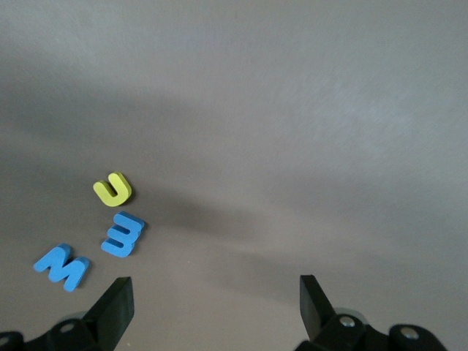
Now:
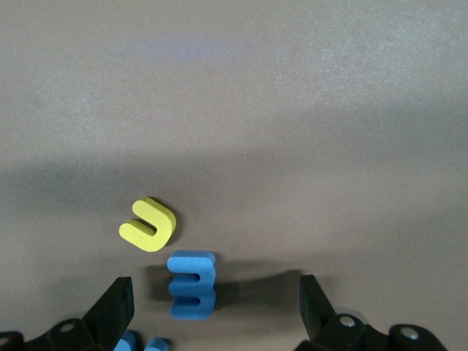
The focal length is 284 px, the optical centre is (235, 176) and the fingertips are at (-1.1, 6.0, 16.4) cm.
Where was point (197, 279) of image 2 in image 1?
[127, 233]
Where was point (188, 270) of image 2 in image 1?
[124, 226]
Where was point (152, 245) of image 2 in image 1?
[110, 202]
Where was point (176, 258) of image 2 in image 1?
[120, 216]
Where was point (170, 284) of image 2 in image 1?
[109, 229]
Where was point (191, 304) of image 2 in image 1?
[117, 245]
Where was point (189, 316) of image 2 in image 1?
[112, 252]
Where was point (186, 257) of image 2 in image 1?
[127, 218]
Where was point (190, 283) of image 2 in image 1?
[122, 233]
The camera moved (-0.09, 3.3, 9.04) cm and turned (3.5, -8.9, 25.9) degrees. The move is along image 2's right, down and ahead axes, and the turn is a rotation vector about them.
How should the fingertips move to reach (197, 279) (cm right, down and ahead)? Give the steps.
Match in image 1: (127, 233)
Lens distortion: small, but the shift is too small to rely on once the turn is undone
Estimated depth ≈ 15.1 cm
Right of the camera = (x - centre x) × depth / focal length = (197 - 235) × 15.1 / 284 = -2.0 cm
Down from the camera = (y - centre y) × depth / focal length = (279 - 176) × 15.1 / 284 = 5.5 cm
From the fingertips = (right, down, depth) - fingertips = (-2.0, 5.5, 15.1) - (-1.1, 6.0, 16.4) = (-0.9, -0.5, -1.3) cm
Between the fingers? yes
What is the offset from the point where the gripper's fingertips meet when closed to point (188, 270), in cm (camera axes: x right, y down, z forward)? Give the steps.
Match in image 1: (124, 226)
Lens distortion: small
With the camera's turn undone = (124, 226) rotated by (-3.5, 8.9, -25.9) degrees = (205, 274)
Parallax in x = 205 - 188 = 17 px
Pixels from centre = 205 - 235 = -30 px
Depth = (focal length × move right - pixels from centre × move ahead) / parallax = (284 × (-0.09) - (-30) × 9.04) / 17 = (-25.56 - (-271.2)) / 17 = 245.64 / 17 = 14.4 cm
Right of the camera = (x - centre x) × depth / focal length = (188 - 235) × 14.4 / 284 = -2.4 cm
Down from the camera = (y - centre y) × depth / focal length = (270 - 176) × 14.4 / 284 = 4.8 cm
From the fingertips = (right, down, depth) - fingertips = (-2.4, 4.8, 14.4) - (-1.1, 6.0, 16.4) = (-1.3, -1.2, -2.0) cm
Between the fingers? maybe
